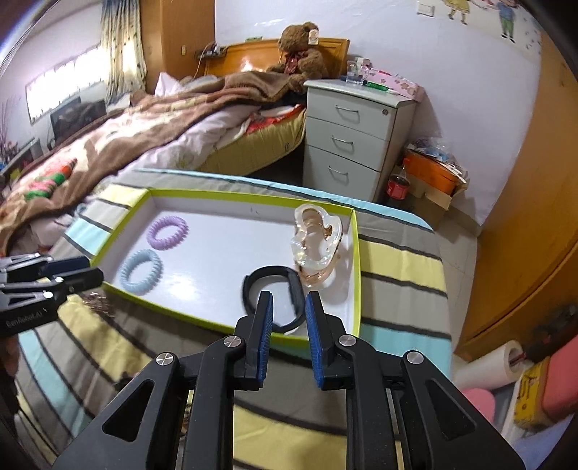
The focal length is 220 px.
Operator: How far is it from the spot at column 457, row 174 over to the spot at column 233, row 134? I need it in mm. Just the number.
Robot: 1022
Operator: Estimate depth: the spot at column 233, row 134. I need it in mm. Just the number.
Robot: 751
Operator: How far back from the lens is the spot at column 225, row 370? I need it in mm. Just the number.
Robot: 61
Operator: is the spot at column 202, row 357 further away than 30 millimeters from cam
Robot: Yes
